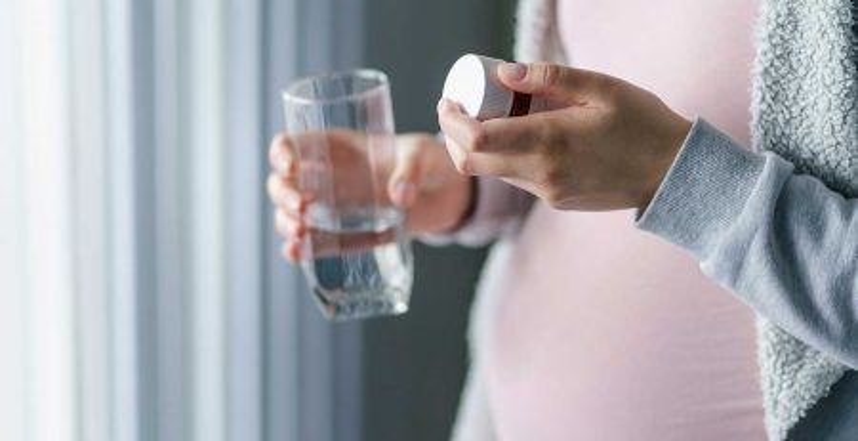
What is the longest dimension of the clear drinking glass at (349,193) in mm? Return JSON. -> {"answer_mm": 140}
